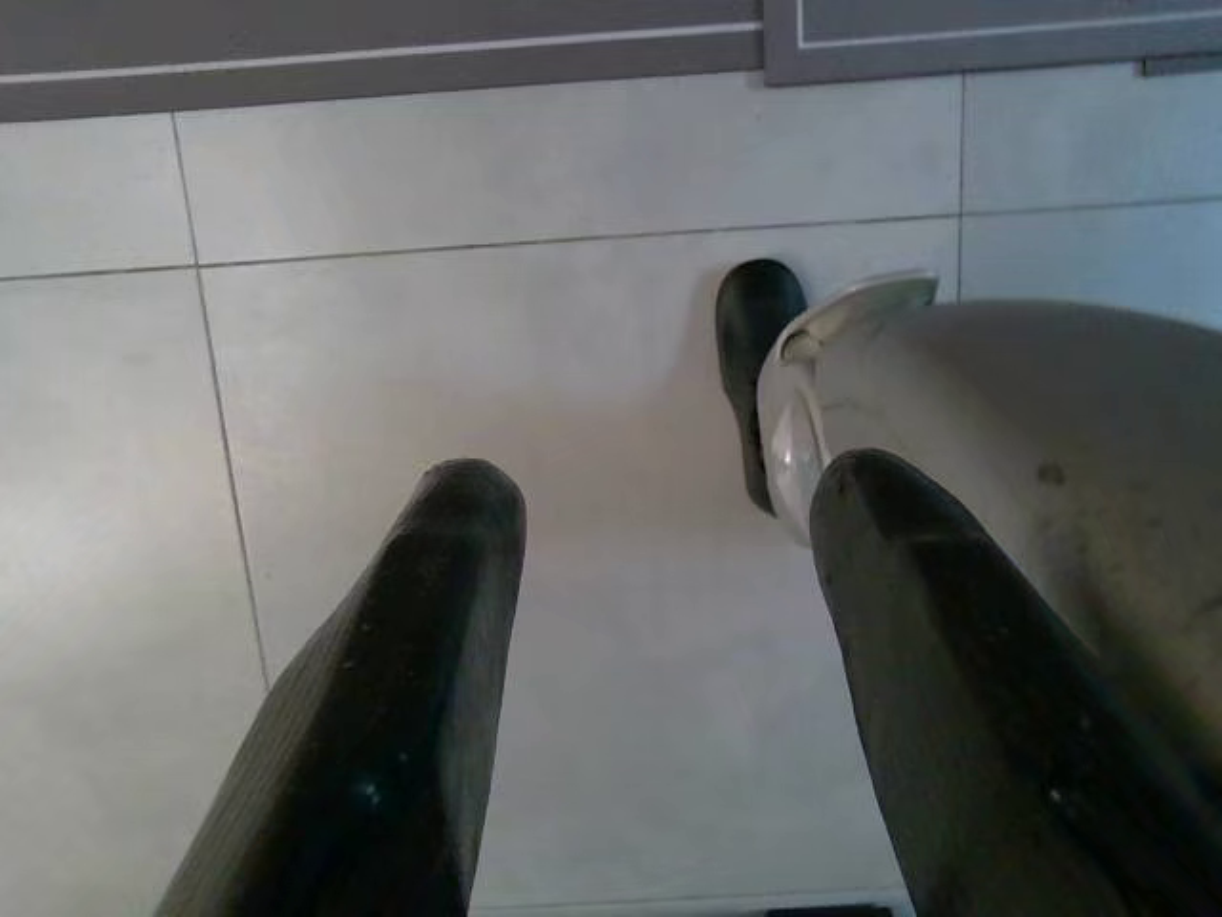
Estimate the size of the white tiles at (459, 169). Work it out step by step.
True size ≈ 56.8 cm
Edge pixels: (190, 188), (958, 136)
Size in the image = √((958 - 190)² + (188 - 136)²) = 770 px
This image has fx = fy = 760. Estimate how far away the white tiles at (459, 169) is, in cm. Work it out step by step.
Distance = focal length × true size / size in the image = 760 × 56.8 / 770 = 56.1 cm
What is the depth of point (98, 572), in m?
0.629
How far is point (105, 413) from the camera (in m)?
0.603
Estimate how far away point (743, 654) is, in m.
0.636
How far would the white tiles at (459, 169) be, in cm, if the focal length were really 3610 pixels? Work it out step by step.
Distance = focal length × true size / size in the image = 3610 × 56.8 / 770 = 266.3 cm
